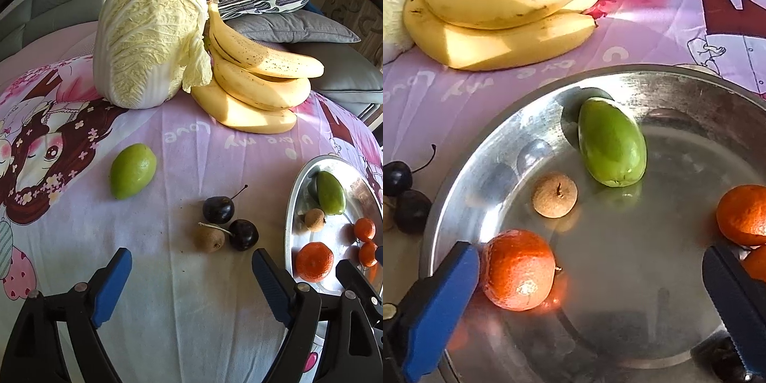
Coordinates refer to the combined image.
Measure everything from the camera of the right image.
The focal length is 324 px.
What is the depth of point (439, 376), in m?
0.134
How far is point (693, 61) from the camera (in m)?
0.244
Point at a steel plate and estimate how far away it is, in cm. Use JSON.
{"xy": [635, 343], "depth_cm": 14.8}
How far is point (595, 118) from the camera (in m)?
0.184
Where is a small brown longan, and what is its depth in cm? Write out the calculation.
Position in the image: (554, 195)
Endpoints: (541, 216), (567, 176)
Span in the image = √((567 − 541)² + (216 − 176)²) = 48 px
Actual span ≈ 2.6 cm
Distance = focal length × actual span ÷ span in the image = 324 × 2.6 ÷ 48 = 17.6 cm
